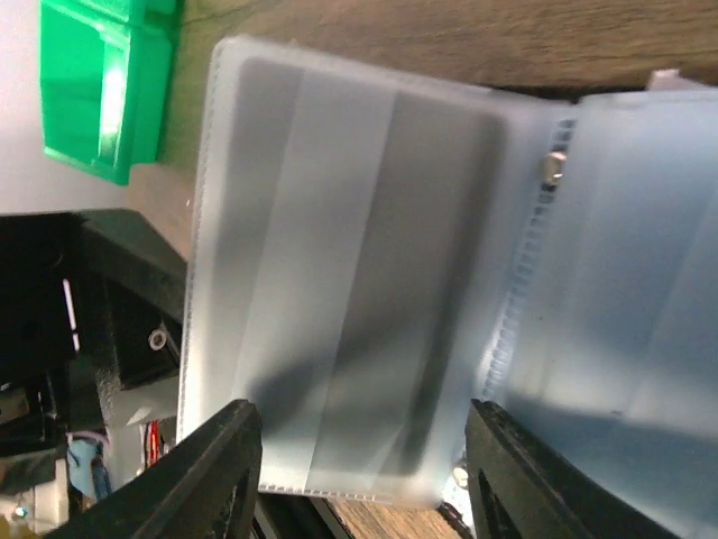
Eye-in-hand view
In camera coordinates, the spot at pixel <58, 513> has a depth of 42.5 in.
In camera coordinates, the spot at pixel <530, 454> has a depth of 2.7 in.
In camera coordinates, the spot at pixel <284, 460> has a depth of 3.9 in.
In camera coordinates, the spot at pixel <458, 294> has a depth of 3.7 in.
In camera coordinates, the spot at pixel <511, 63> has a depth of 3.8 in.
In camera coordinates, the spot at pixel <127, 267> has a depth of 4.5 in.
